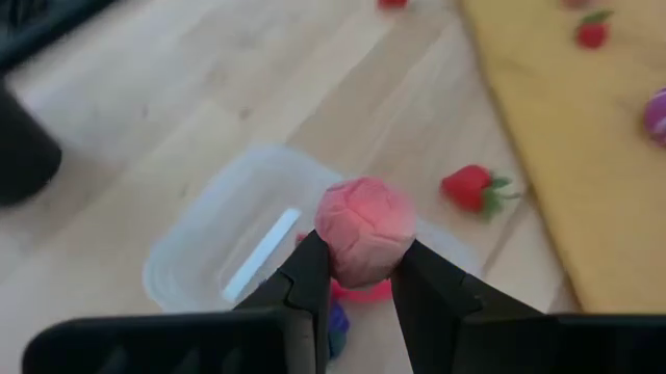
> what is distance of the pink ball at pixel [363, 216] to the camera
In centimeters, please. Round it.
9 centimeters.
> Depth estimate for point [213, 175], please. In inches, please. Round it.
11 inches.
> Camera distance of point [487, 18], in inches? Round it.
13 inches.
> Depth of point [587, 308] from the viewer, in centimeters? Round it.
21 centimeters.
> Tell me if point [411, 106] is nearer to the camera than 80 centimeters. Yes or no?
Yes.
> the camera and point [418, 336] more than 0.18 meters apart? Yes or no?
No.
